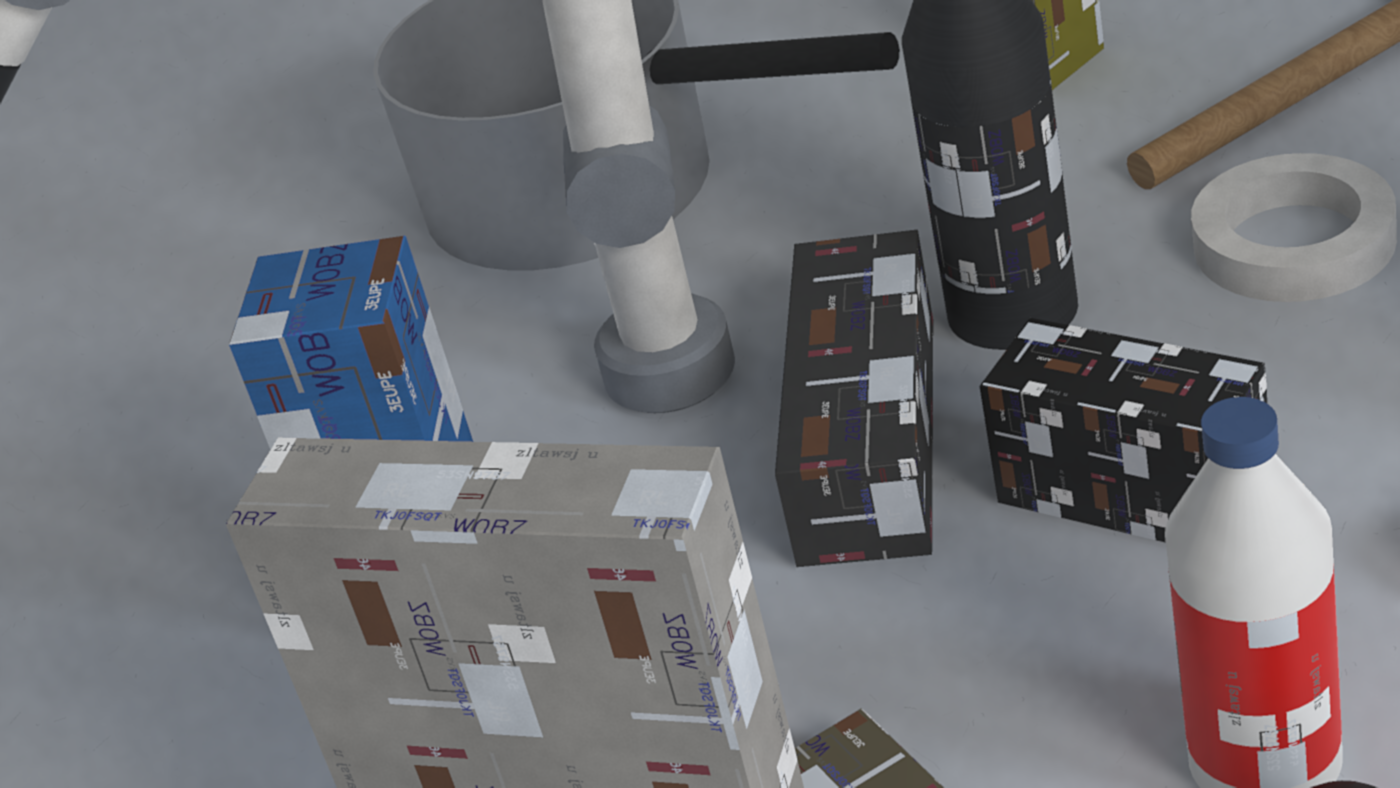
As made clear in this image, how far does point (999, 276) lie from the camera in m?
1.32

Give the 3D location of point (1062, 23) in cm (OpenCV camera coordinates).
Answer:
(23.5, -24.0, 154.4)

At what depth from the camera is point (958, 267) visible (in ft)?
4.37

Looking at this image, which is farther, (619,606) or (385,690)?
(385,690)

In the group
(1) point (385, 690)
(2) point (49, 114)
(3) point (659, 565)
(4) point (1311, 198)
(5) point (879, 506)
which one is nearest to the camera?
(3) point (659, 565)

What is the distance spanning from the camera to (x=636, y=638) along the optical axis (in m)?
0.89

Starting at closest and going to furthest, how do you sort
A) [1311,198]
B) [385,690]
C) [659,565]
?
[659,565] → [385,690] → [1311,198]

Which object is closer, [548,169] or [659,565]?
[659,565]

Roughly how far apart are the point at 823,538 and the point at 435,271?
0.41 metres

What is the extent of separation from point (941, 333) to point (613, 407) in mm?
195

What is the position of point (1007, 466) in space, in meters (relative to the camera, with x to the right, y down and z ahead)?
(0.159, 0.037, 1.231)

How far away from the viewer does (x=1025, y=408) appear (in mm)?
1197

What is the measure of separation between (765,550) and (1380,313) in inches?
14.46

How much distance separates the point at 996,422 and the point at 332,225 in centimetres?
57.3

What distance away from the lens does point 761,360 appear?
1.39m

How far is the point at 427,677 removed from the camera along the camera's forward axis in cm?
94.0

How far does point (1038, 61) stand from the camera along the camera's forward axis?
4.131ft

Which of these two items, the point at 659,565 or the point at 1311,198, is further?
the point at 1311,198

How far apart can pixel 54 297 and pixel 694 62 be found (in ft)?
1.57

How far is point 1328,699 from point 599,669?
33.2cm

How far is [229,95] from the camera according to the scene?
1781 millimetres

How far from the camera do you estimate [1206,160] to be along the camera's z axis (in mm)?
1463

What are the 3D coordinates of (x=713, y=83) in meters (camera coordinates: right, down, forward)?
(0.009, -0.215, 1.654)
